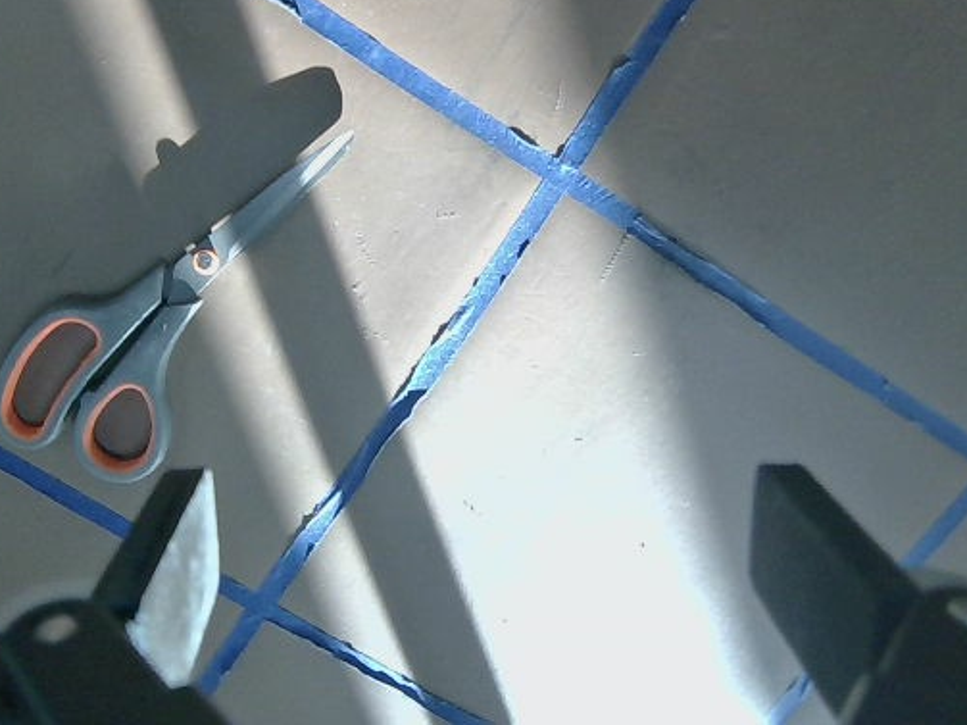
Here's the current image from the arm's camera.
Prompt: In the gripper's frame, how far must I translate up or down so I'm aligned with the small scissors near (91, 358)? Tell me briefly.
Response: Move the gripper 4.4 cm down.

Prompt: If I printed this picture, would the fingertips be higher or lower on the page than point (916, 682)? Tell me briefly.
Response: The fingertips are higher in the picture.

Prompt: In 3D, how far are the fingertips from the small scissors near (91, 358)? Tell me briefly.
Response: 25.3 cm in a straight line.

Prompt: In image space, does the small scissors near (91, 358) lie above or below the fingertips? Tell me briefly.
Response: In the shot, the small scissors near (91, 358) is above the fingertips.

